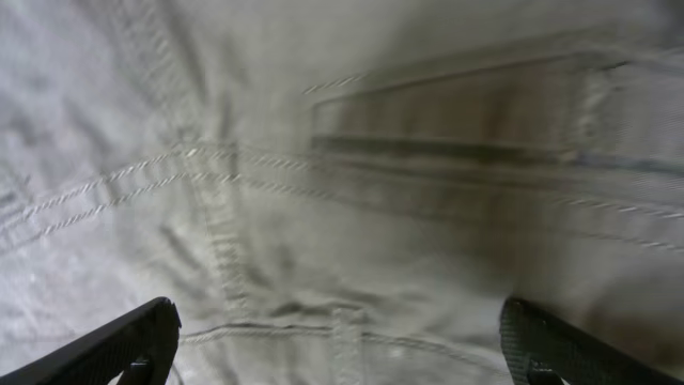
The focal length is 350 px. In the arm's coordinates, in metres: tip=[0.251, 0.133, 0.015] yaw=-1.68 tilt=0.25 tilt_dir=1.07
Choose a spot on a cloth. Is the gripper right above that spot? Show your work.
Cloth: pixel (333, 169)
Where the gripper would land: (355, 269)
Error right in the image ≈ -0.008 m
Error up in the image ≈ 0.034 m
Image right, in the arm's axes = (cos(yaw), sin(yaw)) = (cos(-1.68), sin(-1.68)) = (-0.109, -0.994)
Image up, in the arm's axes = (-sin(yaw), cos(yaw)) = (0.994, -0.109)
Move = error right × image right + error up × image up = -0.008 × (-0.109, -0.994) + 0.034 × (0.994, -0.109) = (0.035, 0.004) m
New position = tip + move = (0.251, 0.133) + (0.035, 0.004) = (0.286, 0.137) m
Length of the move = √(0.035² + 0.004²) = 0.035 m
Lined up (within 0.02 m)? 0.035 ≥ 0.02, so no
